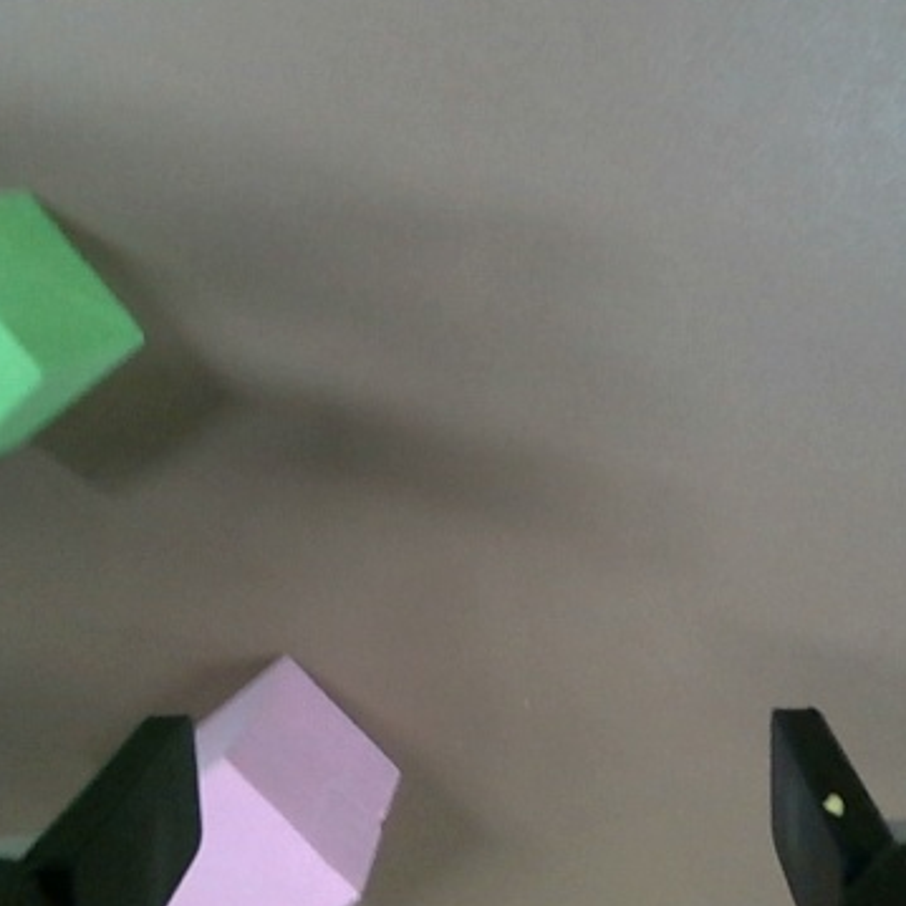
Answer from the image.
By how much, and which way, is the small matte pink foam cube seen at (296, 783) off to the side of the gripper, in inches? Digits only. Use signs: + is right.
-2.6
Quick check: fingertips to the small matte pink foam cube seen at (296, 783), along the approach axis, how far, in inches? Digits only.
5.0
in the cam frame, jaws up or down toward the small matte pink foam cube seen at (296, 783)
down
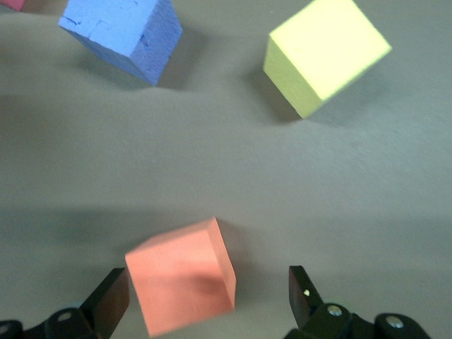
By how much, and which way, is the yellow block seen at (320, 49) off to the side of the gripper, in inches? Digits only. Use signs: + is right.
2.9
Quick check: fingertips to the yellow block seen at (320, 49), along the approach axis, how far, in inches? Digits only.
1.4
in the cam frame, jaws up or down toward the yellow block seen at (320, 49)
up
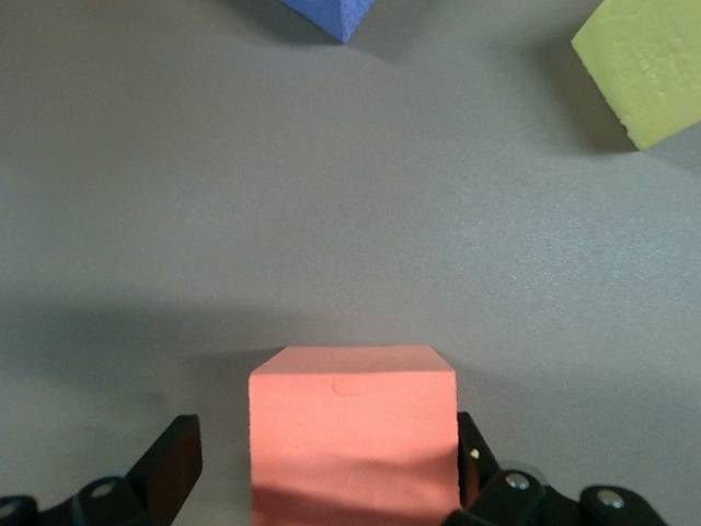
By how much, and which way, is the green block seen at (639, 46) off to the side of the gripper, in inches? Digits only. Count right as positive.
4.6
Quick check: fingertips to the purple block seen at (336, 16), along the approach axis, how far, in inches? Digits only.
1.2
in the cam frame, jaws up or down toward the green block seen at (639, 46)
up
